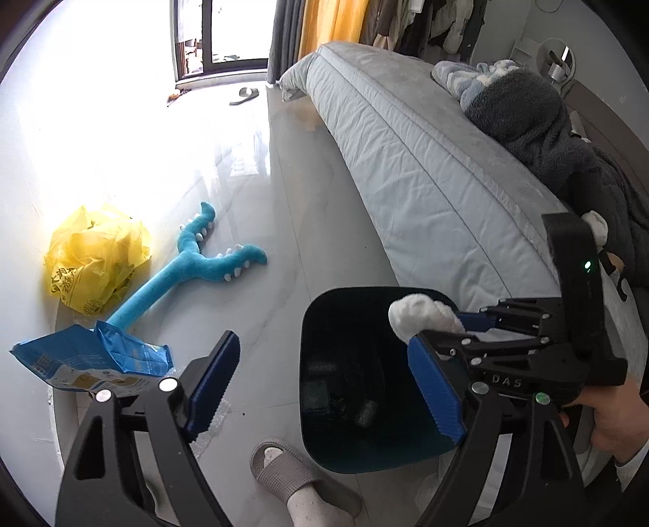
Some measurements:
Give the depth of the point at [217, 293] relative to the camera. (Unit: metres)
Roughly 0.570 m.
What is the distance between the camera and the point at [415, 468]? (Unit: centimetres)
Maybe 40.1 cm.
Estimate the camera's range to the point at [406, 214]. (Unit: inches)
Estimated at 14.9 in.
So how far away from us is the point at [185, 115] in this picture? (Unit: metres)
1.048 m from the camera.
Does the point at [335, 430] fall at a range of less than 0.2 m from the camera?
no
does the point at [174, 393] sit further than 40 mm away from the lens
yes
